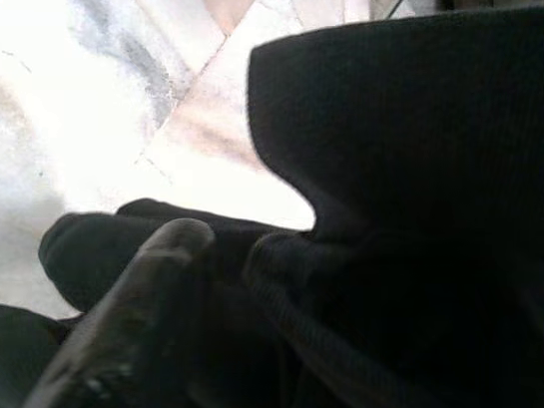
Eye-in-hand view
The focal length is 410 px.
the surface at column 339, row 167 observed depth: 87 mm.
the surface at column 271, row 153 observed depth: 96 mm.
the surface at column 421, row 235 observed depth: 90 mm.
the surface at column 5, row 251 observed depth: 574 mm.
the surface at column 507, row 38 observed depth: 66 mm.
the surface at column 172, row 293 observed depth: 73 mm.
